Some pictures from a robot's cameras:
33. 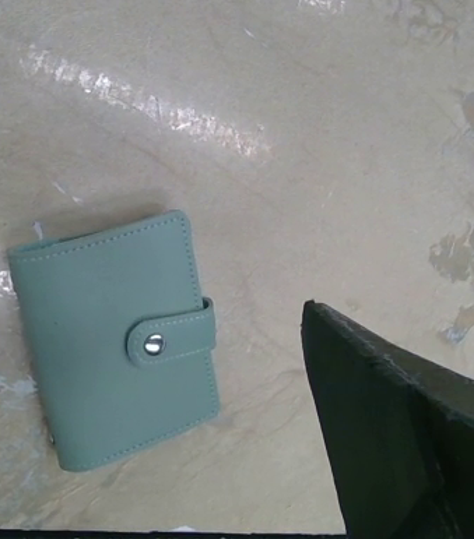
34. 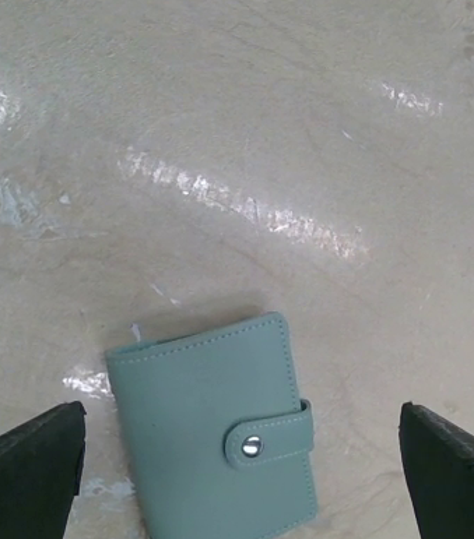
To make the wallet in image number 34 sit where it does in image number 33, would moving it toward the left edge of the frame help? yes
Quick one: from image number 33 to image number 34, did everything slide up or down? down
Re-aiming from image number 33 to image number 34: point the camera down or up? up
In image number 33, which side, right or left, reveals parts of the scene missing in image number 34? right
